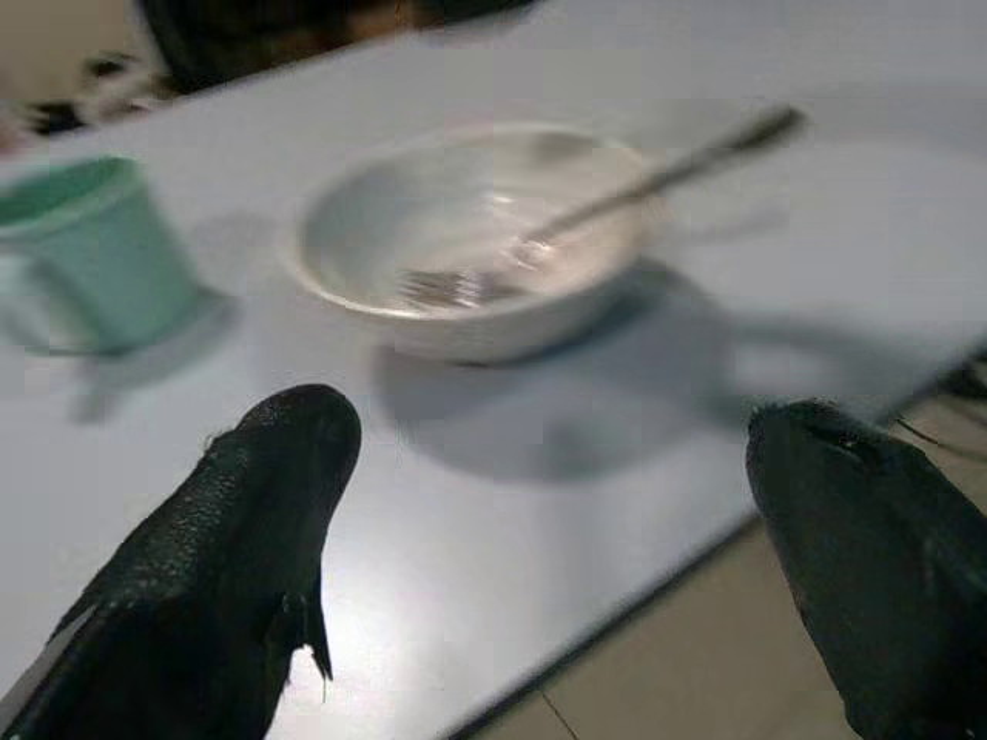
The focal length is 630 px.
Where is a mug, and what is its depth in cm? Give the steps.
Position in the image: (97, 281)
Endpoints: (101, 158), (101, 353)
Size in pixels = 353 - 158 = 195 px
Real size ≈ 9.8 cm
Distance = focal length * real size / size in pixels = 630 * 9.8 / 195 = 31.7 cm
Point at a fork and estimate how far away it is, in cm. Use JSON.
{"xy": [471, 285], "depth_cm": 30.0}
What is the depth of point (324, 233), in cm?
28.1
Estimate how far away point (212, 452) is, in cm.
7.3
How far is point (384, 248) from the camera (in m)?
0.305
